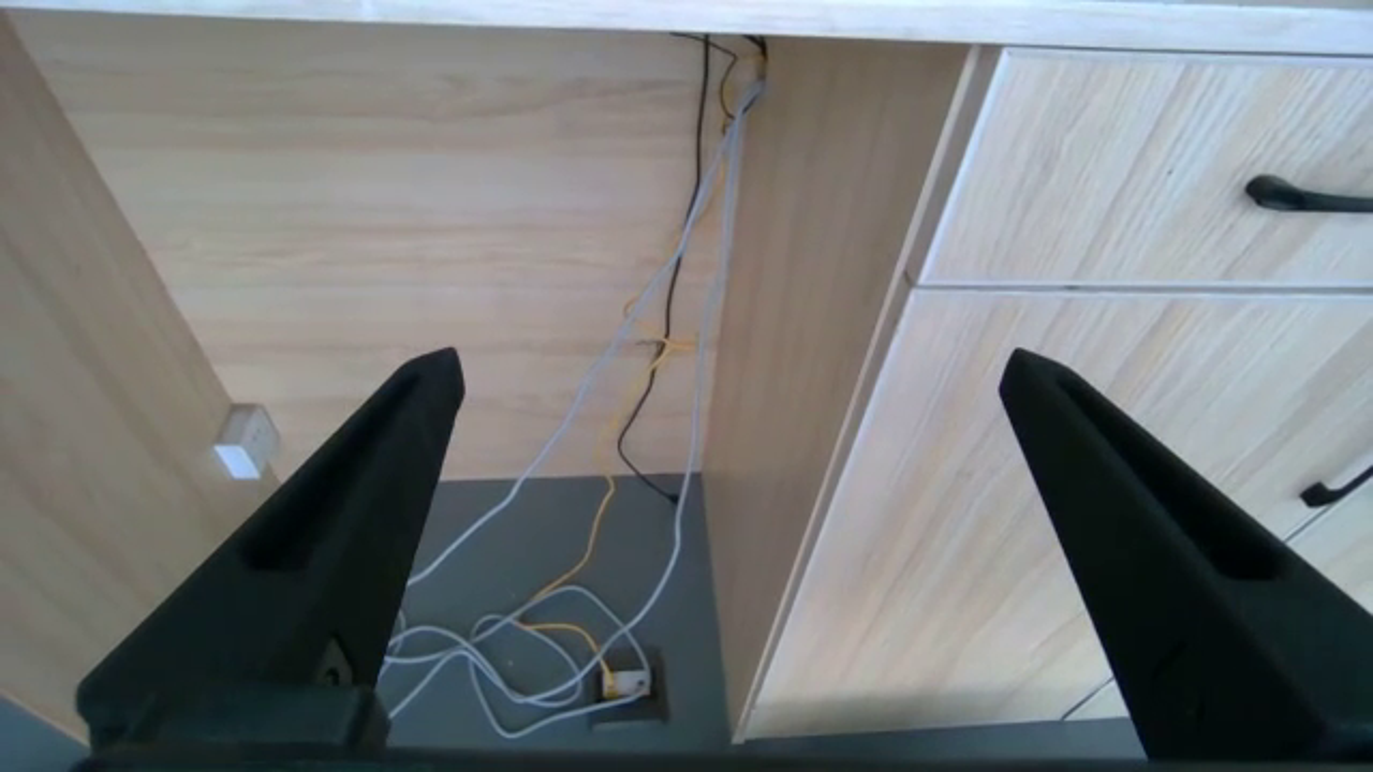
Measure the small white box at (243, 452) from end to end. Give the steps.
Actual size ~ 10.8 cm
Opposite edges: (232, 477), (263, 409)
Size in the image = sqrt((263 - 232)**2 + (477 - 409)**2) = 75 px
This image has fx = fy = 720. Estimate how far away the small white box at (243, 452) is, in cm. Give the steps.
Distance = focal length * actual size / size in the image = 720 * 10.8 / 75 = 103.7 cm
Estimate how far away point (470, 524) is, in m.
1.195
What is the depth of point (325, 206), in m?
0.870
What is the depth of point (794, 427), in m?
0.625
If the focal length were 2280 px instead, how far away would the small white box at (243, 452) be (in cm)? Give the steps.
Distance = focal length * actual size / size in the image = 2280 * 10.8 / 75 = 328.3 cm
